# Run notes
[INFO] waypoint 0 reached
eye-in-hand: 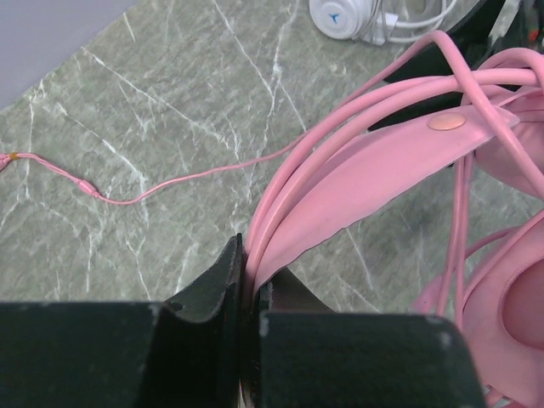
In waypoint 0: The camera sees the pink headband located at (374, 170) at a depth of 10cm.
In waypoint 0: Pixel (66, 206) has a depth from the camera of 49cm.
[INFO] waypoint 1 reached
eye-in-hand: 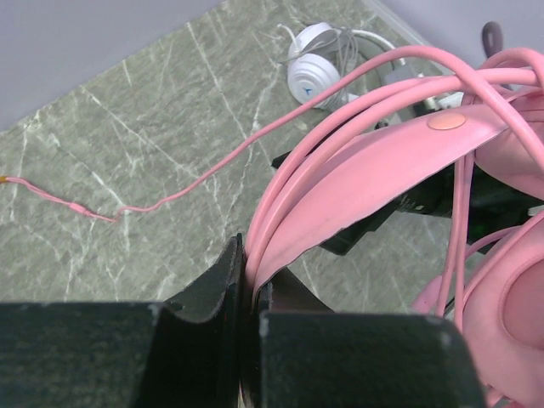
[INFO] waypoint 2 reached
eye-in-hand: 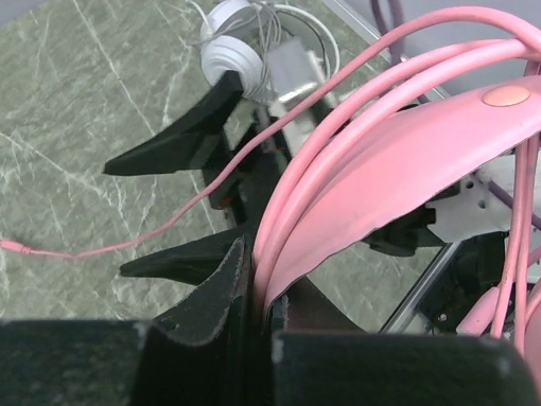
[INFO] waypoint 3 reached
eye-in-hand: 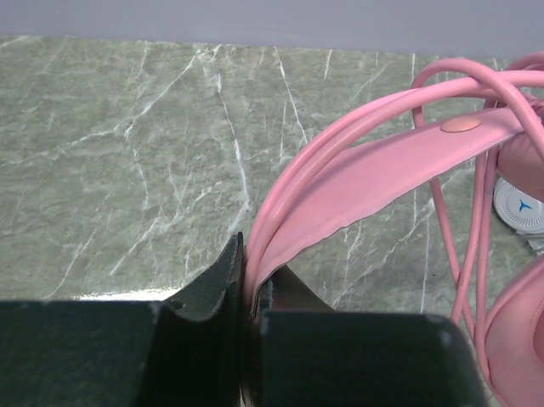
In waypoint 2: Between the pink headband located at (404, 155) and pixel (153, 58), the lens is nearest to the pink headband located at (404, 155).
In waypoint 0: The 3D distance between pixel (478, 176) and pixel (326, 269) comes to 25cm.
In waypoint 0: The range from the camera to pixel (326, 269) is 44cm.
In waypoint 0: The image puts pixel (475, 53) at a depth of 29cm.
